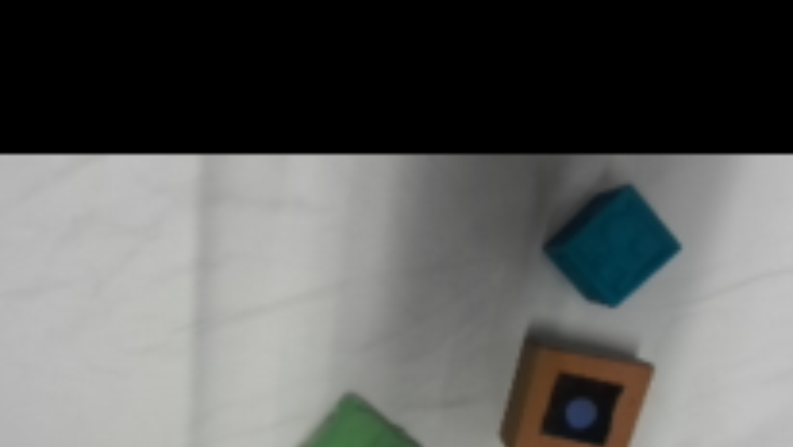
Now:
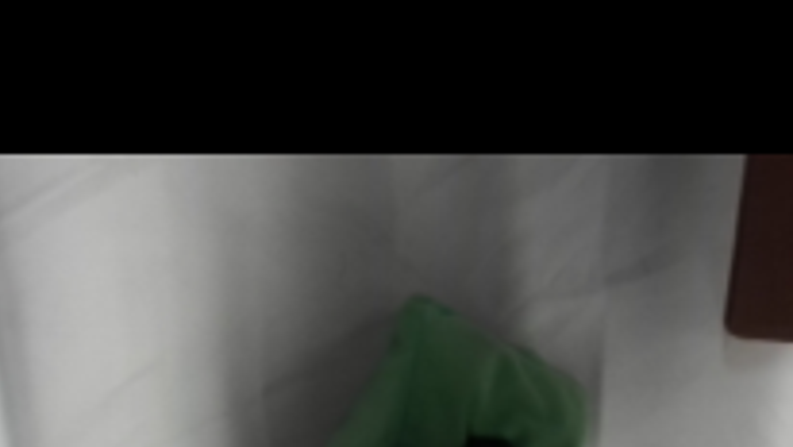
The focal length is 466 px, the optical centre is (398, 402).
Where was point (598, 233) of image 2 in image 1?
[442, 383]
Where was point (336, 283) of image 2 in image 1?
[317, 382]
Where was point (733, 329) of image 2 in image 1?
[501, 439]
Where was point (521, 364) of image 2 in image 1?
[386, 438]
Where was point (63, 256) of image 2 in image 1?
[203, 350]
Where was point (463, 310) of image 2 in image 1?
[373, 405]
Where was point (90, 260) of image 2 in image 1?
[213, 354]
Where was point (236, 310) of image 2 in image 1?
[271, 386]
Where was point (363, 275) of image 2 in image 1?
[329, 381]
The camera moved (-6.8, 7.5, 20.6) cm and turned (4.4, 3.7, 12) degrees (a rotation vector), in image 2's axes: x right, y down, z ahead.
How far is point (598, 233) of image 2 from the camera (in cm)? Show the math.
Same point in image 1: (442, 383)
Lens distortion: small
Corrected for the turn = (442, 383) rotated by (-4.4, -3.7, -12) degrees = (411, 413)
Parallax in x = 411 - 598 = -187 px
Pixels from centre = 411 - 398 = 13 px
Depth = (focal length * move right - pixels from centre * move ahead) / parallax = (466 * (-6.8) - 13 * 20.6) / (-187) = (-3168.8 - 267.8) / (-187) = -3436.6 / (-187) = 18.4 cm
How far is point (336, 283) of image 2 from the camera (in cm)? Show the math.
Same point in image 1: (317, 382)
Lens distortion: small
Corrected for the turn = (317, 382) rotated by (-4.4, -3.7, -12) degrees = (287, 438)
Parallax in y = 438 - 283 = 155 px
Pixels from centre = 438 - 402 = 36 px
Depth = (focal length * move down - pixels from centre * move ahead) / parallax = (466 * 7.5 - 36 * 20.6) / 155 = (3495 - 741.6) / 155 = 2753.4 / 155 = 17.8 cm
